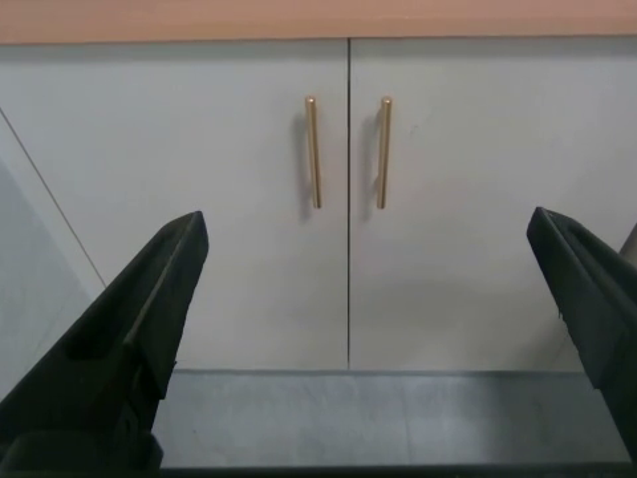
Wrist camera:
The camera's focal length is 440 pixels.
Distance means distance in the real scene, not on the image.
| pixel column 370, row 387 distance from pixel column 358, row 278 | 38 centimeters |
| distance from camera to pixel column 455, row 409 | 88 centimeters |
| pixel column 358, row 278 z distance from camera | 66 centimeters |
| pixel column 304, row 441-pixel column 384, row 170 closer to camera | pixel column 384, row 170 |
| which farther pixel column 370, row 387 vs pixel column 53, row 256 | pixel column 370, row 387 |
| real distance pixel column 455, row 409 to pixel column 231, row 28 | 81 centimeters |
